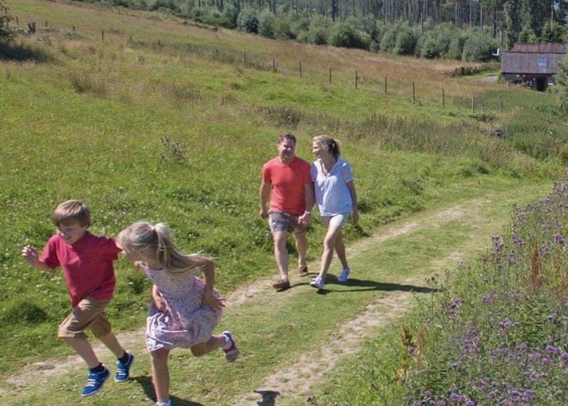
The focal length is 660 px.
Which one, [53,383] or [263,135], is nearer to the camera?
[53,383]

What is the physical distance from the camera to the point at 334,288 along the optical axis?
8192 millimetres

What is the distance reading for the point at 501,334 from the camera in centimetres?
474

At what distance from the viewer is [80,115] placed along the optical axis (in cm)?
1737

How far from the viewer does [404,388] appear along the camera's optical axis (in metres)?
4.43

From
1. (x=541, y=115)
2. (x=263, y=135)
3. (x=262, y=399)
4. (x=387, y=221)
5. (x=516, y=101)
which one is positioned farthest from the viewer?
(x=516, y=101)

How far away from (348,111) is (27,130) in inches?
622

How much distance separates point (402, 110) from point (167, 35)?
104 ft

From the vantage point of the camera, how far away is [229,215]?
11.1 metres

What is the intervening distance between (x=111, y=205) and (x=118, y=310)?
3.37 metres

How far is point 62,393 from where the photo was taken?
17.7 feet

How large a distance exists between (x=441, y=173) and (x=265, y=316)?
431 inches

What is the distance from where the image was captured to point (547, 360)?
4234mm

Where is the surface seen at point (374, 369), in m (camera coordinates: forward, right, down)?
(5.40, 0.74, 1.36)

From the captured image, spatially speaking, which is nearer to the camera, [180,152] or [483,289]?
[483,289]

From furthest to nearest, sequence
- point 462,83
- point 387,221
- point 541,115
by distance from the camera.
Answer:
1. point 462,83
2. point 541,115
3. point 387,221

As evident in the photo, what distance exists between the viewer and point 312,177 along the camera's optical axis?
8.17 meters

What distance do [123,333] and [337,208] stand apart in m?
2.92

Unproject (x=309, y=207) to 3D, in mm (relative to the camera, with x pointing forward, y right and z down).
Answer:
(8141, 309, 62)

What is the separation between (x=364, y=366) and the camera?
5559mm

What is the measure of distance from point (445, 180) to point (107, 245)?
41.9 ft

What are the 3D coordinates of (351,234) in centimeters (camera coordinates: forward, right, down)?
(1154, 117, 56)

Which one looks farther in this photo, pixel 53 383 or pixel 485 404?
pixel 53 383
